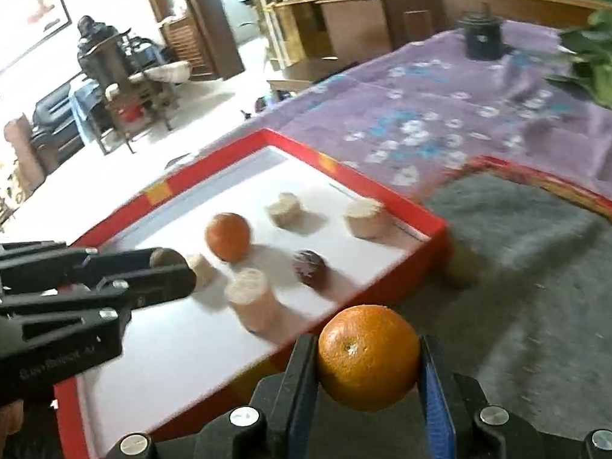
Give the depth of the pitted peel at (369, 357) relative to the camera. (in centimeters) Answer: Depth: 10.3 centimeters.
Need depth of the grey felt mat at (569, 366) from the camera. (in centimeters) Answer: Roughly 16.7 centimeters.
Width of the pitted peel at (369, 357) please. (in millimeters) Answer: Best guess: 31 millimeters.
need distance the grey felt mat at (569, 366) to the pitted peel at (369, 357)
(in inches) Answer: I get 5.1 inches.
